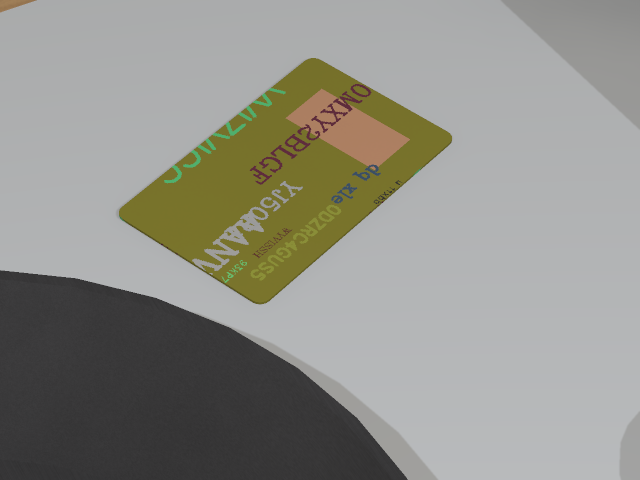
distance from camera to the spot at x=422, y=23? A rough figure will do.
77 centimeters.
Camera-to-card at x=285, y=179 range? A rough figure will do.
72 centimeters.
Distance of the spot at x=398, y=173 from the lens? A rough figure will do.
72 centimeters.
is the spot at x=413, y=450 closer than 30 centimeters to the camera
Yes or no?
No.
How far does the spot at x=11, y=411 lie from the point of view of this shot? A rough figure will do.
64 centimeters.
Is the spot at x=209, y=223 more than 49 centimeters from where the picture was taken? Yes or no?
Yes.
